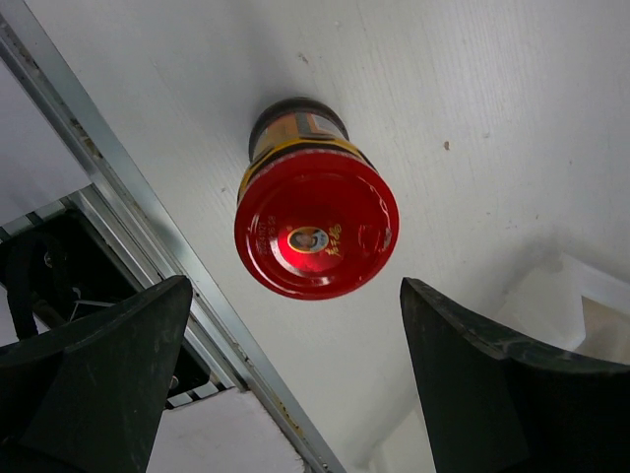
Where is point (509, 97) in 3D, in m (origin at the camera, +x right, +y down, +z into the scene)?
(0.139, -0.099, 0.264)

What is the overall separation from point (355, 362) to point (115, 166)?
0.273m

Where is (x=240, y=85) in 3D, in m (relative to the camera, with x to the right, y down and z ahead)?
(-0.043, -0.099, 0.247)

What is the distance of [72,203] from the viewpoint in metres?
0.281

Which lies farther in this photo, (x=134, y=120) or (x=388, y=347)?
(x=388, y=347)

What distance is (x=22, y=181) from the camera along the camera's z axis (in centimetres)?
26.4

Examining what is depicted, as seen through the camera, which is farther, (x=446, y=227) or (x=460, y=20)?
(x=446, y=227)

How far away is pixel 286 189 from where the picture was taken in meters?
0.143

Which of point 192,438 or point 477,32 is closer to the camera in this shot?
point 477,32

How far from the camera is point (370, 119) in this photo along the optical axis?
0.265 meters

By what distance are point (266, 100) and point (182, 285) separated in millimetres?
155

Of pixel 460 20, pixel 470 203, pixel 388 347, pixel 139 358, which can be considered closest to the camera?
pixel 139 358

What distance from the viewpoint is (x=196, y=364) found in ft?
1.187

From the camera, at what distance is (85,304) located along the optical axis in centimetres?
30.6

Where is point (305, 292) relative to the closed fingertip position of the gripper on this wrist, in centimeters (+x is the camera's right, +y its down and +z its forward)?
(0.5, 0.5, 1.2)

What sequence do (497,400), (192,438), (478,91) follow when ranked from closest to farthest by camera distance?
(497,400) → (478,91) → (192,438)

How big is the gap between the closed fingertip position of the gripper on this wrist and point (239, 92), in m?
0.155

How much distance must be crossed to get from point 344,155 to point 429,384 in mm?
82

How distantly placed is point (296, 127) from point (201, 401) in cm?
31.5

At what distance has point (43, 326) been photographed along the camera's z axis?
0.321 meters

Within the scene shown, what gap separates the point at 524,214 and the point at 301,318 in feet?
0.674

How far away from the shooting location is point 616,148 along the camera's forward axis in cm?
29.0

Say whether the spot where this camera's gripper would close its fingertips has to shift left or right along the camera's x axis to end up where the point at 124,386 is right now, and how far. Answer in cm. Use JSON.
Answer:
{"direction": "left", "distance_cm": 4.2}

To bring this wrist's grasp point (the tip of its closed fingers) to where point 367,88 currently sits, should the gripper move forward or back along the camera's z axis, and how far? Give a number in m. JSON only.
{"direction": "forward", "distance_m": 0.105}

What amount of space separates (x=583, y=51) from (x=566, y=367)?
0.279 meters

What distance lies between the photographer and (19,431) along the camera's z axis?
0.065 metres

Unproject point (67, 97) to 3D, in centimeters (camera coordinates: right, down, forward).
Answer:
(-15.5, -9.2, 24.7)
